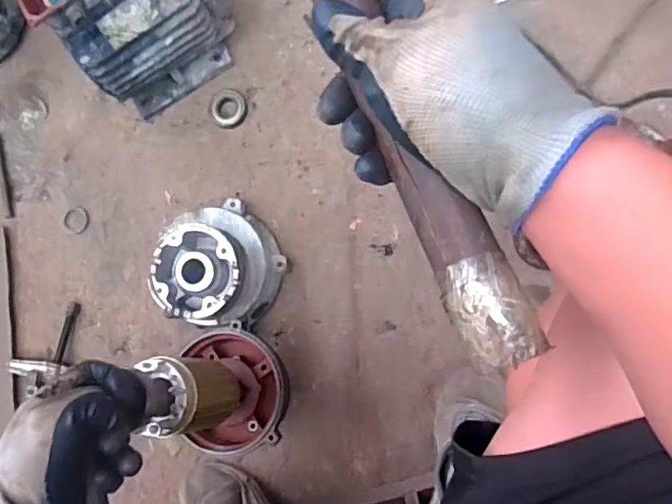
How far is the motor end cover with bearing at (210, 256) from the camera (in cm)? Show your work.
Edges: (149, 265), (288, 265)
Physical span ≈ 21.1 cm
Span in pixels = 288 - 149 = 139 px
Focal length ≈ 550 px
Depth = focal length × physical span / span in pixels = 550 × 21.1 / 139 = 83.5 cm
